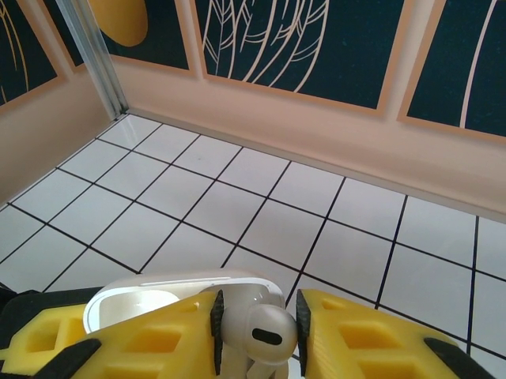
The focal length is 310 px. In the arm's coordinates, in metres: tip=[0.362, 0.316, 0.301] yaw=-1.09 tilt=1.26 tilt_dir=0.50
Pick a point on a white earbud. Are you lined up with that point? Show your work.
White earbud: pixel (267, 329)
Going straight down, the gripper lands at: (259, 307)
Offset right in the picture ~ 0.003 m
Offset up in the picture ~ -0.008 m
Picture right, in the arm's axes = (cos(yaw), sin(yaw)) = (cos(-1.09), sin(-1.09)) = (0.462, -0.887)
Picture up, in the arm's axes = (-sin(yaw), cos(yaw)) = (0.887, 0.462)
Move = offset right * picture right + offset up * picture up = 0.003 * (0.462, -0.887) + (-0.008) * (0.887, 0.462) = (-0.006, -0.006) m
Goal = tip + move = (0.362, 0.316) + (-0.006, -0.006) = (0.356, 0.310) m
Distance to move = sqrt((-0.006)**2 + (-0.006)**2) = 0.008 m
Lined up (within 0.02 m)? 0.008 < 0.02, so yes
